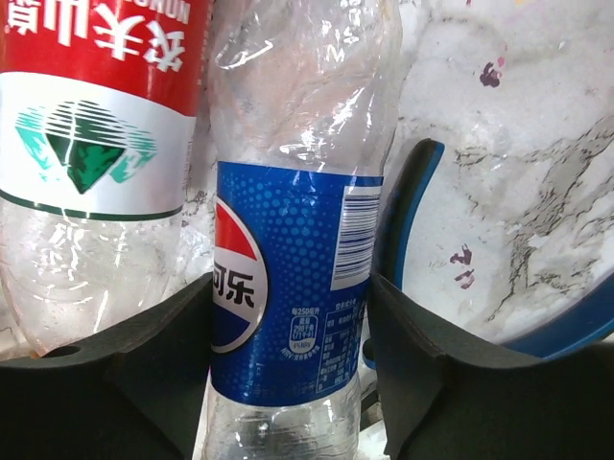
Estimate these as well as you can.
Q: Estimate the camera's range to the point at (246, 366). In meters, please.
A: 0.119 meters
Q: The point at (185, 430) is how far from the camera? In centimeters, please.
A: 10.4 centimeters
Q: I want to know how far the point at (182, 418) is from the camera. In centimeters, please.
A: 10.2 centimeters
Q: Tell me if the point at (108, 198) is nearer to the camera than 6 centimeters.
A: No
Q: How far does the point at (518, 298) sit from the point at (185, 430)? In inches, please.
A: 6.1 inches
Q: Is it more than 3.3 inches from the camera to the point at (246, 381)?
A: Yes
